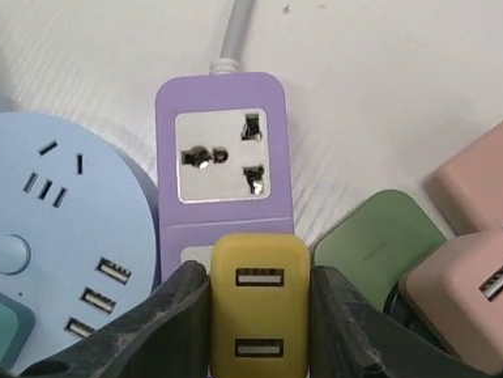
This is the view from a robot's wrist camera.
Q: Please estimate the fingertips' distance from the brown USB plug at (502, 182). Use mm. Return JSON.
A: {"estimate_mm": 103}
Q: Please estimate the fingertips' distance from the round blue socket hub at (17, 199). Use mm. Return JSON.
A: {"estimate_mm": 101}
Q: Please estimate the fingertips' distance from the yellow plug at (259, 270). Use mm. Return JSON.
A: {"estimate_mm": 18}
